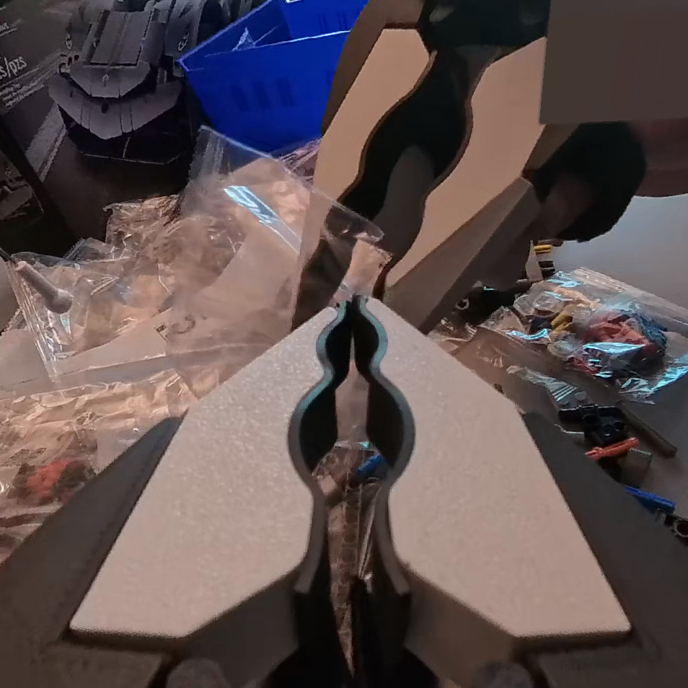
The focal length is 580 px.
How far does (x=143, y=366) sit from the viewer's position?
10.78 inches

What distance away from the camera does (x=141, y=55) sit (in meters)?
0.516

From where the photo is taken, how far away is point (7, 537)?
10.02 inches

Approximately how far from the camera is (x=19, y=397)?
320 mm

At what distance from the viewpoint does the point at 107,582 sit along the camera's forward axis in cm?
6.8

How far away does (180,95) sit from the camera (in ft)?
1.841

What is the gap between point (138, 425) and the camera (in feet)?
0.856

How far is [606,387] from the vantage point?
0.261m

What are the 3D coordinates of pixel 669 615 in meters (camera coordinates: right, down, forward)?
(0.037, 0.031, 0.063)

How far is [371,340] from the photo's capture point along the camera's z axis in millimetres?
120
